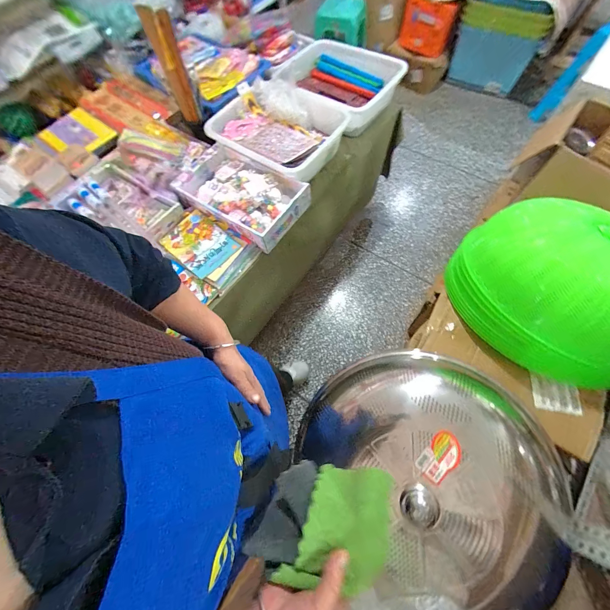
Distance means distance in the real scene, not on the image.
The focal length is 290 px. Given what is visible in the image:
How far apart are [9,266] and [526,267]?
84.7 centimetres

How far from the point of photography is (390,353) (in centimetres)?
78.7

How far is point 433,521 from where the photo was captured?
546mm

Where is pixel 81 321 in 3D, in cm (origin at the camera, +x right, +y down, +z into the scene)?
(-14.4, 1.0, 18.5)

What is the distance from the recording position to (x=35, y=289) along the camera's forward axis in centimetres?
17.0

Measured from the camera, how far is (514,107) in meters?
2.047

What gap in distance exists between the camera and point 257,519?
342 millimetres

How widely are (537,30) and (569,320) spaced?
7.125ft

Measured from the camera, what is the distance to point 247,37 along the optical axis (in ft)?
4.073

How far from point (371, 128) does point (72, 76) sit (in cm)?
179.4

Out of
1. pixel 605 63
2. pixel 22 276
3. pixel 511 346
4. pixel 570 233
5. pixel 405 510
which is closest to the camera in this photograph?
pixel 22 276

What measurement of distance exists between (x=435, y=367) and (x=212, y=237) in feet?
2.492

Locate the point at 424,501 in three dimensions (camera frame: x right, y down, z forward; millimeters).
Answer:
(230, 378, 552)

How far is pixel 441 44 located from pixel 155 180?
217.6cm

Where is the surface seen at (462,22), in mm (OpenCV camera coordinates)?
(1007, -1807, 1839)

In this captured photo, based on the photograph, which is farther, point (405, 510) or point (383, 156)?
point (383, 156)

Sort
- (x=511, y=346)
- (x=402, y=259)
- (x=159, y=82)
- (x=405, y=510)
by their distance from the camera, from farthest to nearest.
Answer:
(x=402, y=259), (x=159, y=82), (x=511, y=346), (x=405, y=510)

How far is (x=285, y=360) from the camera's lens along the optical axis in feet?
4.375

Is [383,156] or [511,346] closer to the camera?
[511,346]

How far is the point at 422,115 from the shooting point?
199.1 cm

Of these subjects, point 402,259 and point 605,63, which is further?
point 402,259

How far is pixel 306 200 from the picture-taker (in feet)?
3.177

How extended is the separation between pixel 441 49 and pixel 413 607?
2808 millimetres
